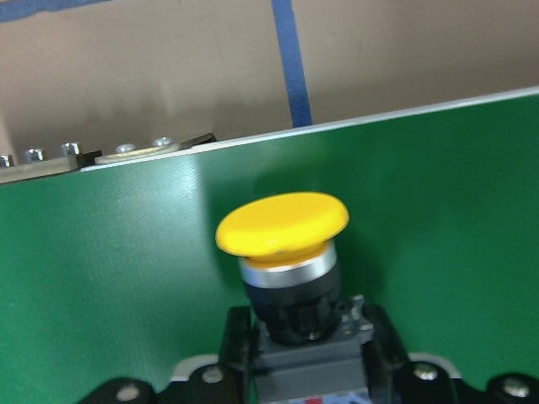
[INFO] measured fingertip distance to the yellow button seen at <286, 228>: 0.048 m
